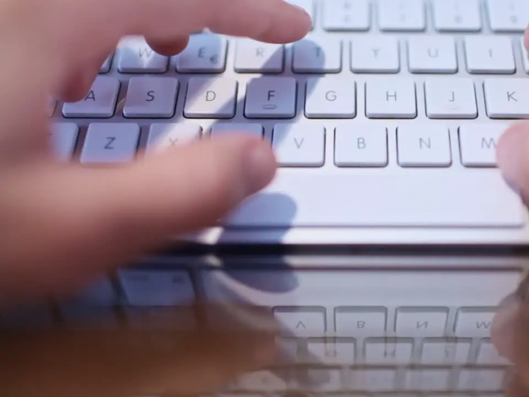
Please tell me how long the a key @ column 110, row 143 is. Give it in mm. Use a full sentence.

End to end, the a key @ column 110, row 143 spans about 17 millimetres.

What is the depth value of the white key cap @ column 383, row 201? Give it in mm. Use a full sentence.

From the viewpoint of this photo, the white key cap @ column 383, row 201 is 255 millimetres away.

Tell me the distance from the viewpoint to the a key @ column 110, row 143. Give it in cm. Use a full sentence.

The a key @ column 110, row 143 lies at roughly 26.3 centimetres from the camera.

